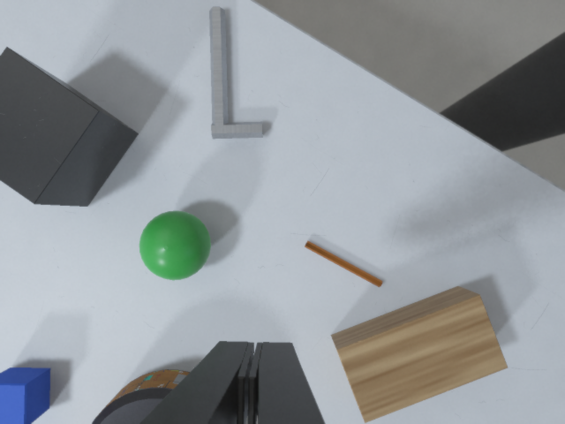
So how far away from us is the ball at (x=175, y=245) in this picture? ~8.5 inches.
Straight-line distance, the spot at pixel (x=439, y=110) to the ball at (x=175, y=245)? ~35.2 inches.
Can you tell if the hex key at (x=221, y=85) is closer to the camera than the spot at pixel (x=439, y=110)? Yes.
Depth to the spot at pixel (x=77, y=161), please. ~8.2 inches.
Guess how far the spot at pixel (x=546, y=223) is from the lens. ~10.0 inches.
